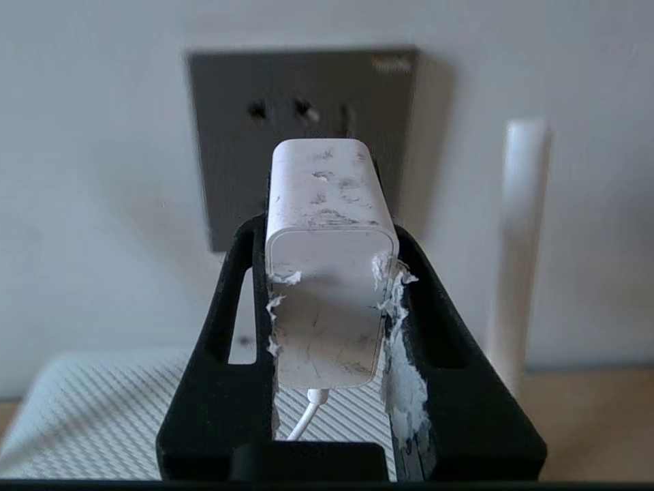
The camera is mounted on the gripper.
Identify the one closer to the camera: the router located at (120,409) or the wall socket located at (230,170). wall socket
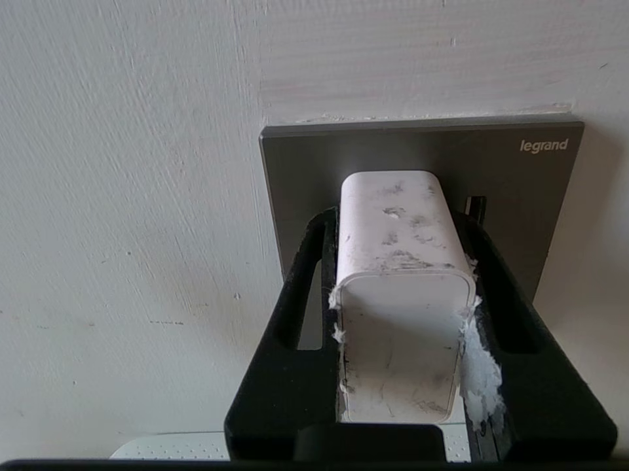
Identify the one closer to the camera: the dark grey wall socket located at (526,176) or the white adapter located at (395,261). white adapter
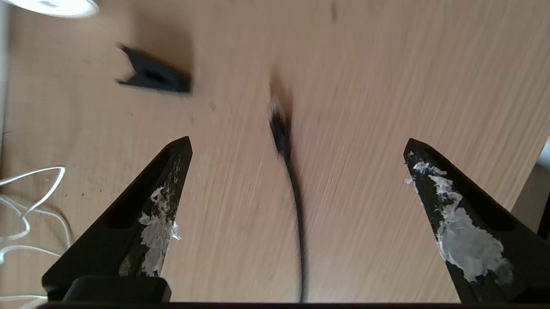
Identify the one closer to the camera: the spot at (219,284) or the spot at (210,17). spot at (210,17)
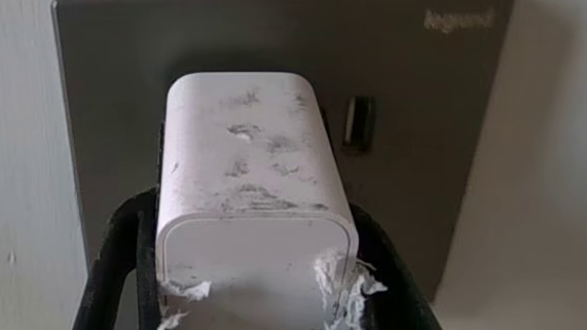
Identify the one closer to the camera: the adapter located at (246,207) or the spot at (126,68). adapter located at (246,207)
